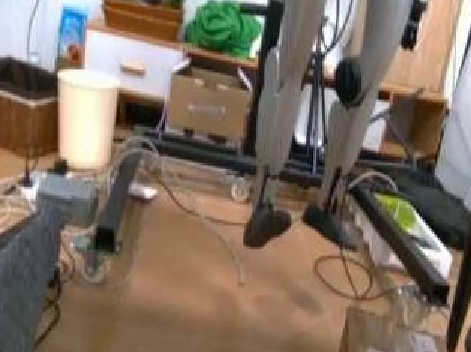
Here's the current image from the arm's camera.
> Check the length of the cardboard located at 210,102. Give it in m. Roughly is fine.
0.3 m
